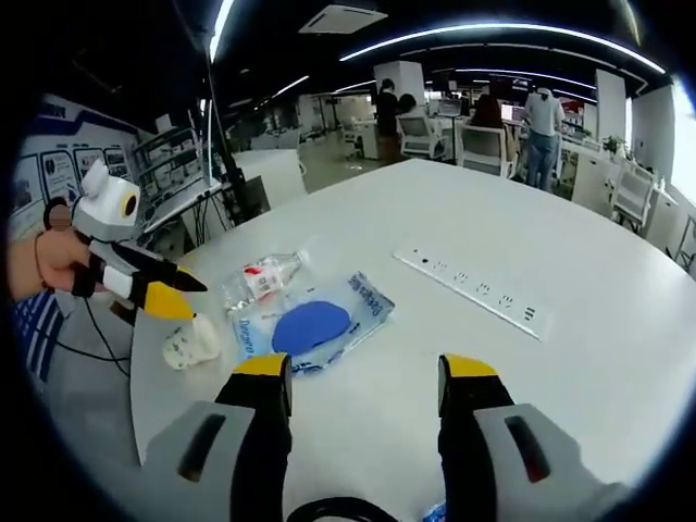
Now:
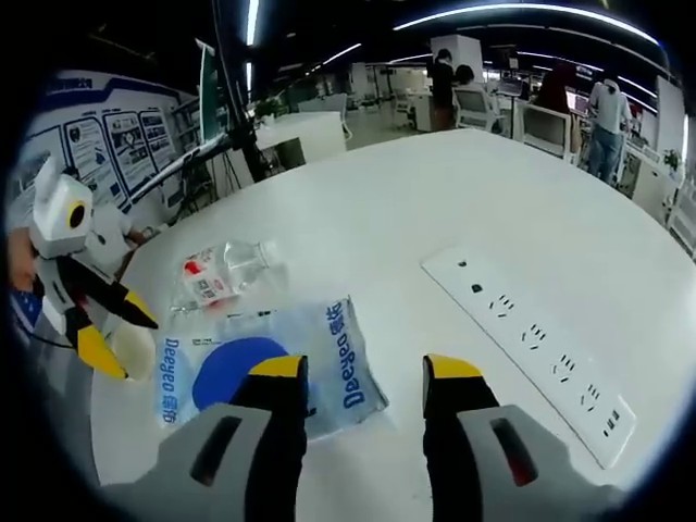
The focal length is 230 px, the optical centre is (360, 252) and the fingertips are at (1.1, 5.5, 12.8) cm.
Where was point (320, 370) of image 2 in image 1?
[355, 306]
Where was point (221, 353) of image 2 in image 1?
[289, 317]
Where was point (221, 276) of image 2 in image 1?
[276, 274]
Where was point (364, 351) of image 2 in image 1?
[376, 290]
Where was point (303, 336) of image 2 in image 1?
[340, 295]
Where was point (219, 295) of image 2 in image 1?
[272, 287]
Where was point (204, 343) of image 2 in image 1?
[270, 316]
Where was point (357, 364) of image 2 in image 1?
[375, 295]
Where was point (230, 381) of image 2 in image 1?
[305, 326]
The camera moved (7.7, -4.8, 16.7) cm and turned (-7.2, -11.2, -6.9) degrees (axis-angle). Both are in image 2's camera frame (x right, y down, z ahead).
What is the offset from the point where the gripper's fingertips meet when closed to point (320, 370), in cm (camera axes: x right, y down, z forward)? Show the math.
Same point in image 1: (355, 306)
Lens distortion: too large to triangulate
Depth ≈ 15.1 cm
Right of the camera ≈ -3.0 cm
Down from the camera ≈ 8.7 cm
From the fingertips = (right, down, depth) − fingertips = (-3.0, 8.7, 15.1) − (1.1, 5.5, 12.8) = (-4.1, 3.2, 2.3) cm
Between the fingers? no
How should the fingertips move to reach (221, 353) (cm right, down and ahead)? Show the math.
Same point in image 1: (289, 317)
Lens distortion: too large to triangulate
Depth ≈ 16.5 cm
Right of the camera ≈ -12.6 cm
Down from the camera ≈ 9.2 cm
From the fingertips = (right, down, depth) − fingertips = (-12.6, 9.2, 16.5) − (1.1, 5.5, 12.8) = (-13.7, 3.7, 3.7) cm
Between the fingers? no
